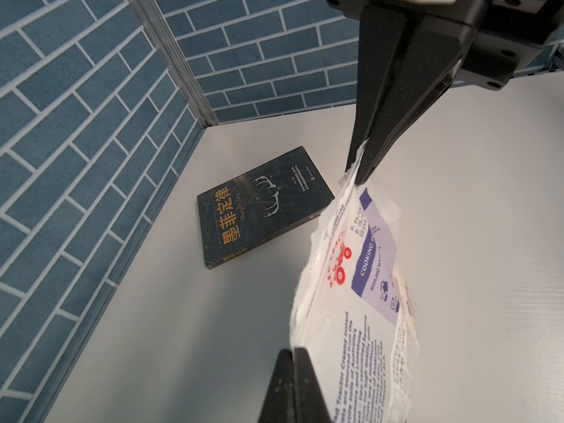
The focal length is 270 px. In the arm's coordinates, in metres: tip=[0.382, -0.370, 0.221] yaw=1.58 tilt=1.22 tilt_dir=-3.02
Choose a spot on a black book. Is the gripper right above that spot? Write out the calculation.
Black book: at (276, 197)
Where the gripper would land: (293, 352)
Error right in the picture ≈ -0.085 m
Error up in the picture ≈ 0.257 m
Picture right, in the arm's axes = (cos(yaw), sin(yaw)) = (cos(1.58), sin(1.58)) = (-0.009, 1.000)
Picture up, in the arm's axes = (-sin(yaw), cos(yaw)) = (-1.000, -0.009)
Move = error right × picture right + error up × picture up = -0.085 × (-0.009, 1.000) + 0.257 × (-1.000, -0.009) = (-0.256, -0.087) m
New position = tip + move = (0.382, -0.370) + (-0.256, -0.087) = (0.126, -0.457) m
Length of the move = √((-0.256)² + (-0.087)²) = 0.270 m
Lined up (within 0.02 m)? 0.270 ≥ 0.02, so no
